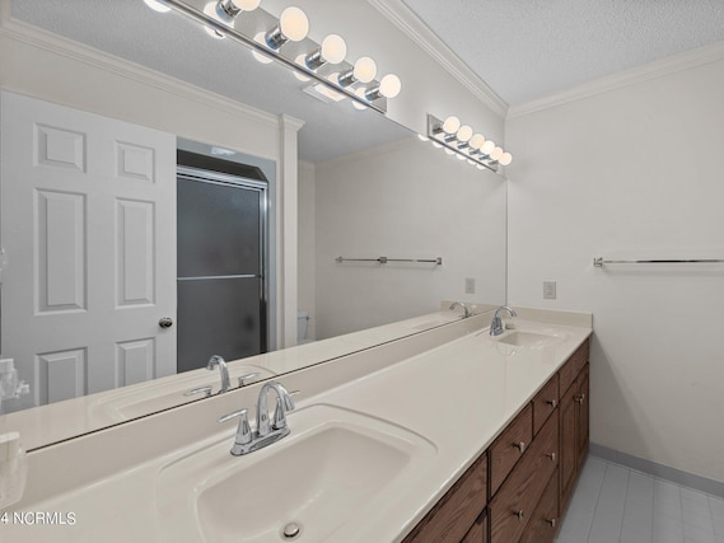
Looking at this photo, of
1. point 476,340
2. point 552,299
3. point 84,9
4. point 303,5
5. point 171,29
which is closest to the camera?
point 84,9

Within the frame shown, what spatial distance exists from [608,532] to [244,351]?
1.83 m

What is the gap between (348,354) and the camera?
1345 millimetres

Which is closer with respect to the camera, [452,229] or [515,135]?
[452,229]

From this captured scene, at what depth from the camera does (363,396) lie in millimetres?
1203

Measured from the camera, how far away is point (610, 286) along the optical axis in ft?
6.94

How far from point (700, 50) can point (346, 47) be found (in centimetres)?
189

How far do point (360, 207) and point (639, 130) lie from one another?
1771 millimetres

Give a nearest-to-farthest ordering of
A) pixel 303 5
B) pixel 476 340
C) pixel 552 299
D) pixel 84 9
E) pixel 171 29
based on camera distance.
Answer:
pixel 84 9
pixel 171 29
pixel 303 5
pixel 476 340
pixel 552 299

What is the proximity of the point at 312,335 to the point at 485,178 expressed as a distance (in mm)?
1669

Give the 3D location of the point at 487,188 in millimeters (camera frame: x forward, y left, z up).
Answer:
(2335, -832, 543)

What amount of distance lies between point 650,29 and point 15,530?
277cm

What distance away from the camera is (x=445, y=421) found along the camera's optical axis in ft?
3.25

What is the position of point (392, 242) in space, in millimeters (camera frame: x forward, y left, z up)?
(1631, -141, 133)

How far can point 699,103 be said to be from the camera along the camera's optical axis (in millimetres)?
1838

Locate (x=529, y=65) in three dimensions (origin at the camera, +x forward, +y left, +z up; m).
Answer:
(2.00, -0.95, 1.17)

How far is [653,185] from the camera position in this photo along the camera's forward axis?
6.43 feet

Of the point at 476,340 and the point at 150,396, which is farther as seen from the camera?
the point at 476,340

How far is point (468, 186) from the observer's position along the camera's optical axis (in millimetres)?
2171

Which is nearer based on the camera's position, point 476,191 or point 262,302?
point 262,302

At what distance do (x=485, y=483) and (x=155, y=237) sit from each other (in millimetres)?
999

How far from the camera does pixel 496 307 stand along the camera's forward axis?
2396 millimetres

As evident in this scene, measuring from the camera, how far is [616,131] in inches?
82.1
